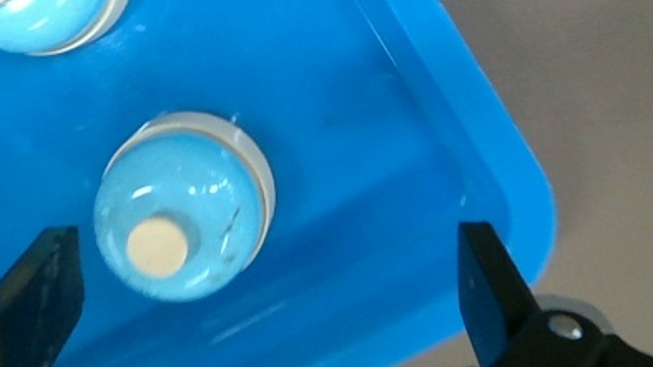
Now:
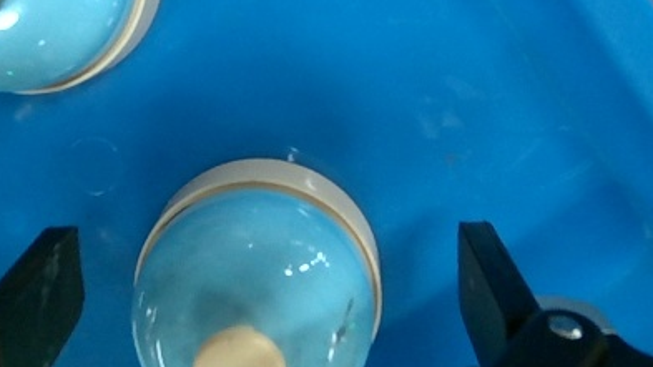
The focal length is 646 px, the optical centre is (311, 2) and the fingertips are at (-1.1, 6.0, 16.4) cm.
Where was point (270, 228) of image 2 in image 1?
[192, 158]
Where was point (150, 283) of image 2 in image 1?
[108, 187]
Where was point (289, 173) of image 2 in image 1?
[210, 122]
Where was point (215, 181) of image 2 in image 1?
[161, 124]
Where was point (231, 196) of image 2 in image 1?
[168, 136]
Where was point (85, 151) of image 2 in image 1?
[76, 97]
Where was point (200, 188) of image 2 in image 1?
[151, 129]
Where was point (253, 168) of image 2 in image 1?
[186, 118]
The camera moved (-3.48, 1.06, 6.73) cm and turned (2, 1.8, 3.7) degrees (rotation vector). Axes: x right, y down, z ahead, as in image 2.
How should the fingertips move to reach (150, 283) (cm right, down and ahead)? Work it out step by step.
In image 1: (108, 187)
Lens distortion: small
Without the rotation = (108, 187) rotated by (-2, -1.8, -3.7) degrees = (97, 227)
Shift in y = 227 − 283 = -56 px
Pixels from centre = 227 − 2 = 225 px
Depth = (focal length × move down − pixels from centre × move ahead) / shift = (646 × 1.06 − 225 × 6.73) / (-56) = (684.76 − 1514.25) / (-56) = -829.49 / (-56) = 14.8 cm
Right of the camera = (x − centre x) × depth / focal length = (150 − 311) × 14.8 / 646 = -3.7 cm
Down from the camera = (y − centre y) × depth / focal length = (283 − 2) × 14.8 / 646 = 6.4 cm
Offset = (right, down, depth) − fingertips = (-3.7, 6.4, 14.8) − (-1.1, 6.0, 16.4) = (-2.6, 0.4, -1.6) cm
Would the fingertips close on that exact spot? maybe
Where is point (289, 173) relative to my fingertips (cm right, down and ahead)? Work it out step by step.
In image 1: (210, 122)
Lens distortion: small
Without the rotation = (210, 122) rotated by (-2, -1.8, -3.7) degrees = (197, 153)
Shift in x = 197 − 289 = -92 px
Pixels from centre = 197 − 311 = -114 px
Depth = (focal length × move right − pixels from centre × move ahead) / shift = (646 × (-3.48) − (-114) × 6.73) / (-92) = (-2248.08 − (-767.22)) / (-92) = -1480.86 / (-92) = 16.1 cm
Right of the camera = (x − centre x) × depth / focal length = (289 − 311) × 16.1 / 646 = -0.5 cm
Down from the camera = (y − centre y) × depth / focal length = (173 − 2) × 16.1 / 646 = 4.3 cm
Offset = (right, down, depth) − fingertips = (-0.5, 4.3, 16.1) − (-1.1, 6.0, 16.4) = (0.6, -1.7, -0.3) cm
Would the fingertips close on that exact spot? maybe
